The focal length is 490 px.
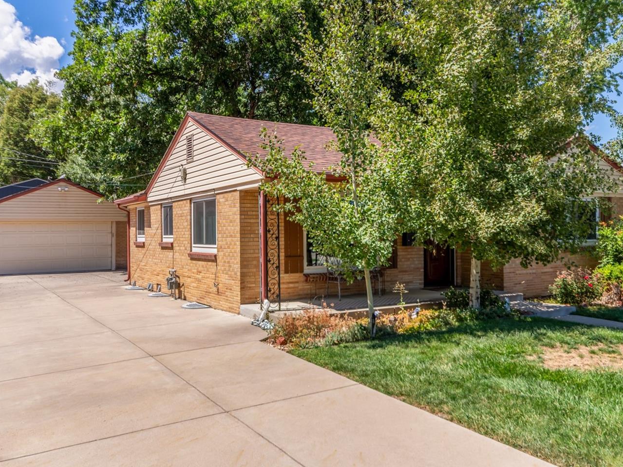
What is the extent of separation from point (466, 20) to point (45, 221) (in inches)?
905

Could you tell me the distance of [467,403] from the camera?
15.8ft

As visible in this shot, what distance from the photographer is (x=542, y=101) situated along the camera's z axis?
27.0 feet

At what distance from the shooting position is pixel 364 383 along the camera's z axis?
5659 mm

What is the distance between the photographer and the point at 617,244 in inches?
475

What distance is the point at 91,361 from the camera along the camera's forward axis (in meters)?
7.03

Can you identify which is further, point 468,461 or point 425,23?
point 425,23

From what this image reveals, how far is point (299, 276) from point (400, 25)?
5.65 meters

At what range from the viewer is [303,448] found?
160 inches

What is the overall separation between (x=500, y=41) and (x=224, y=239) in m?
6.83

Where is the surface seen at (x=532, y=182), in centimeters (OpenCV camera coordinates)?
(379, -87, 827)

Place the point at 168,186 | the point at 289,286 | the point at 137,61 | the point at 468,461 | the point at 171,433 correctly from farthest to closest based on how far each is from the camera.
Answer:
the point at 137,61, the point at 168,186, the point at 289,286, the point at 171,433, the point at 468,461

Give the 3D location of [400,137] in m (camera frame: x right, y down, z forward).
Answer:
(1.44, -1.56, 7.90)

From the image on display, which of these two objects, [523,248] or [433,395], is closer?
[433,395]

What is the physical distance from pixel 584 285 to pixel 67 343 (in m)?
10.8

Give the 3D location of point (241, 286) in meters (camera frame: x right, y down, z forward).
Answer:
(-1.43, 1.10, 10.34)

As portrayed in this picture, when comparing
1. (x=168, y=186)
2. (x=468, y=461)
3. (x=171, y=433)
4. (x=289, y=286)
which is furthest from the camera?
(x=168, y=186)

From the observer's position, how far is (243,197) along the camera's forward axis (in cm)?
1032

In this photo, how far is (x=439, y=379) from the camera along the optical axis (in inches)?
220

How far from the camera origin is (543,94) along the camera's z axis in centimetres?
819

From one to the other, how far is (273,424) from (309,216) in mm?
3582

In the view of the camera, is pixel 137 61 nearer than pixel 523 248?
No

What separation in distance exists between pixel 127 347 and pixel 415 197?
5030mm
